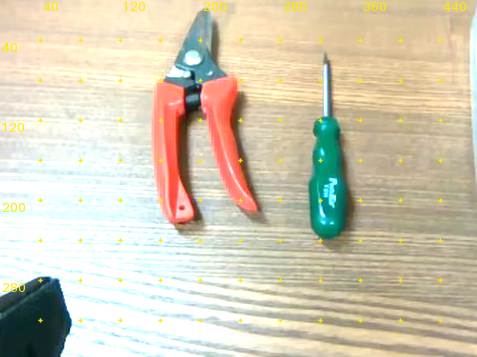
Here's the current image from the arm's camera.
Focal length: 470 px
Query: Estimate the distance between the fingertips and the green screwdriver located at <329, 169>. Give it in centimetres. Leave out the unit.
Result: 14.7
